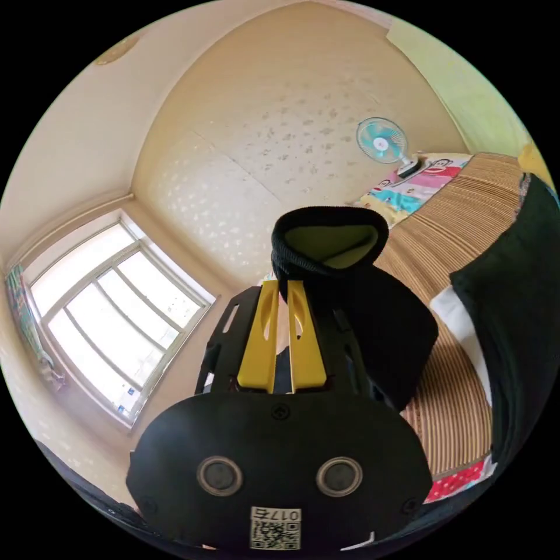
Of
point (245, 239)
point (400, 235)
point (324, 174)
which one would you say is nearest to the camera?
point (400, 235)

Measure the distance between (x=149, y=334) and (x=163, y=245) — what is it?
3.620 feet

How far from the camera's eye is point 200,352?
4.994ft

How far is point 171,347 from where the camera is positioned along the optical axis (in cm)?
144.0

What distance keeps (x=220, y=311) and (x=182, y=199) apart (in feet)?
4.644

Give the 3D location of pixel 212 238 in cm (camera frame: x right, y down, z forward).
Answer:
(-80.3, -55.4, 176.0)

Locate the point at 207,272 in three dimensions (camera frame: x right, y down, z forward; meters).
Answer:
(-0.973, -0.175, 2.030)

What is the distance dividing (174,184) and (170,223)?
528 mm

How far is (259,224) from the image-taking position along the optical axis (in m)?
1.550

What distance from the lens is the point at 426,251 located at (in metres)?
0.386

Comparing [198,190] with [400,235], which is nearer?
[400,235]

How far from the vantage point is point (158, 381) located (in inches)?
43.57

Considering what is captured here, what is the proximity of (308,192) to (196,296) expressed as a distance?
5.773 feet

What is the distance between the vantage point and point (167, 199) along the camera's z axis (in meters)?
1.547

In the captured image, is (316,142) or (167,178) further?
(167,178)

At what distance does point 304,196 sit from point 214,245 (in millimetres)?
1171

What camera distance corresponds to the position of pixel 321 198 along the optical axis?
126.4cm

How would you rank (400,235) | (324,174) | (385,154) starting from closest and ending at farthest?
(400,235)
(385,154)
(324,174)

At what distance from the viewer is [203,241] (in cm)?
181.2

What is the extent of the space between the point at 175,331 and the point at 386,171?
8.456 ft

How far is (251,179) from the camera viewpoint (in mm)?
1287

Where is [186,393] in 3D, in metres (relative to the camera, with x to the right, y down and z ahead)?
(-0.914, 1.031, 1.212)

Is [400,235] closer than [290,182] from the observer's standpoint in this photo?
Yes
